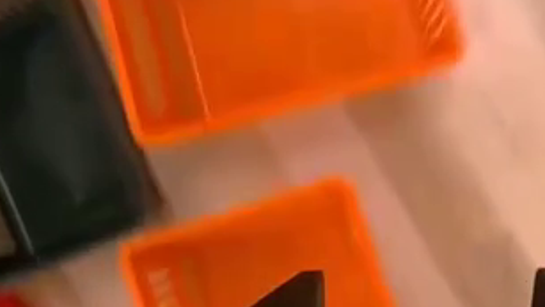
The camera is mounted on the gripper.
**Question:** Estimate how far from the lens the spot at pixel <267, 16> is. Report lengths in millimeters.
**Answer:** About 316 millimeters.

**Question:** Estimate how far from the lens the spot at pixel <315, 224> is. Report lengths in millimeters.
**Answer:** About 307 millimeters.

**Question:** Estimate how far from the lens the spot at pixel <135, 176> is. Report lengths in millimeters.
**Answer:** About 308 millimeters.

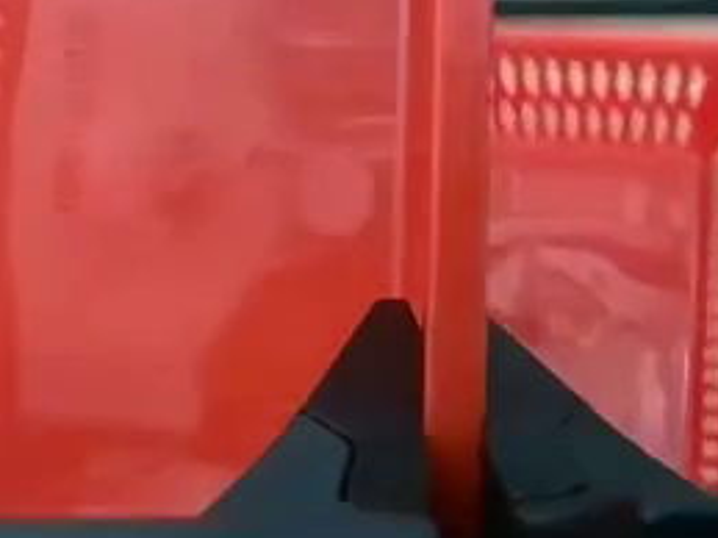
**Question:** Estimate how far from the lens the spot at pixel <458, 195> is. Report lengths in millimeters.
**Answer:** About 76 millimeters.

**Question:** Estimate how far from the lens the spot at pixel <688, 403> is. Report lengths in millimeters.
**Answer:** About 308 millimeters.

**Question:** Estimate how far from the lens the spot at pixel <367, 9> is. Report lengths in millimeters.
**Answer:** About 163 millimeters.

